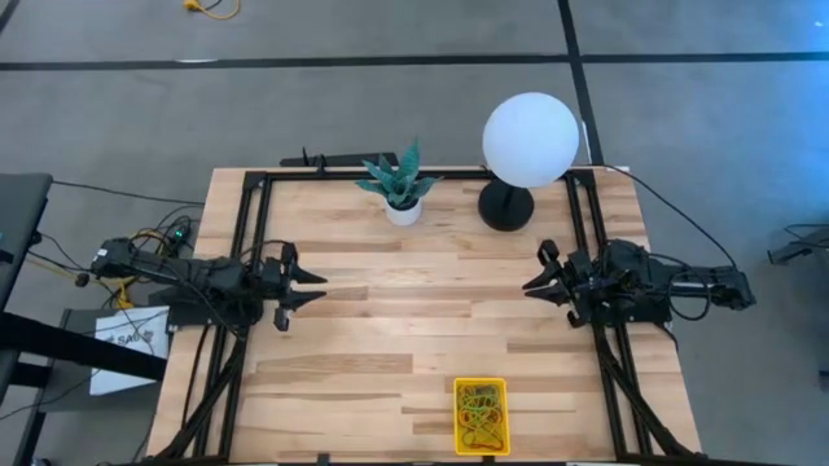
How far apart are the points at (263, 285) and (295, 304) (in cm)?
9.5
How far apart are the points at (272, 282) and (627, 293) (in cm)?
74.3
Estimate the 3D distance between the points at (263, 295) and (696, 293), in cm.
93.1
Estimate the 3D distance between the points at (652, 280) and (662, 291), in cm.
9.2
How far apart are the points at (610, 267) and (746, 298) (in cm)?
34.5
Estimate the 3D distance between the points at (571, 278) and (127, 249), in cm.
92.1
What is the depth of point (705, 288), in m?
0.86
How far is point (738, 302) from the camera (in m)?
0.87
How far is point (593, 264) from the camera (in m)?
0.85
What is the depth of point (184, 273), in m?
0.85
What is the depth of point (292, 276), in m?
0.89
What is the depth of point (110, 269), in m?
0.88
